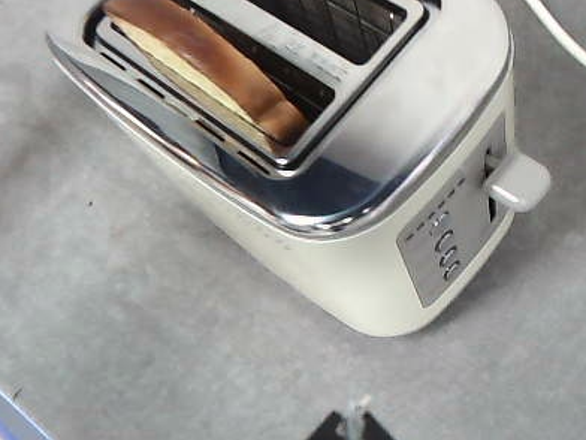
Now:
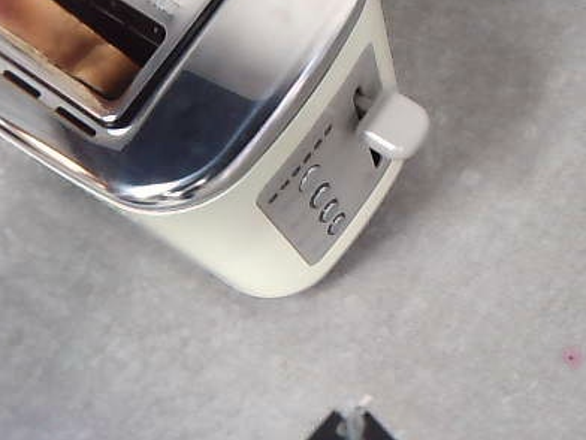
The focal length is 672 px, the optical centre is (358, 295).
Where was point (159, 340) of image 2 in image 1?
[274, 371]
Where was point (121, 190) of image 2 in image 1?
[284, 219]
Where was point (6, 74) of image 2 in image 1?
[197, 122]
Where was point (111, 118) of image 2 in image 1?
[283, 161]
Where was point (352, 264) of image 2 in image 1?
[457, 312]
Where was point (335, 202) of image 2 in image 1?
[454, 249]
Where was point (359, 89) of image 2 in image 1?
[489, 149]
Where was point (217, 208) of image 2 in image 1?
[361, 242]
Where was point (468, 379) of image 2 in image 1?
[567, 428]
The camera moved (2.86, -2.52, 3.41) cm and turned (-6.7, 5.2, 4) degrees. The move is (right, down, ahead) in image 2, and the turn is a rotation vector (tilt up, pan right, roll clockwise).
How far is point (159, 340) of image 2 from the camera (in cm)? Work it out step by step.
In image 1: (274, 371)
Lens distortion: small
Without the rotation = (274, 371) rotated by (6.7, -5.2, -4) degrees = (215, 301)
Shift in x = 215 − 159 = 56 px
Pixels from centre = 215 − 358 = -143 px
Depth = (focal length × move right − pixels from centre × move ahead) / shift = (672 × 2.86 − (-143) × 3.41) / 56 = (1921.92 − (-487.63)) / 56 = 2409.55 / 56 = 43.0 cm
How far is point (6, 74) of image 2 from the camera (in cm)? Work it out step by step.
In image 1: (197, 122)
Lens distortion: small
Without the rotation = (197, 122) rotated by (6.7, -5.2, -4) degrees = (108, 44)
Shift in x = 108 − 6 = 102 px
Pixels from centre = 108 − 358 = -250 px
Depth = (focal length × move right − pixels from centre × move ahead) / shift = (672 × 2.86 − (-250) × 3.41) / 102 = (1921.92 − (-852.5)) / 102 = 2774.42 / 102 = 27.2 cm
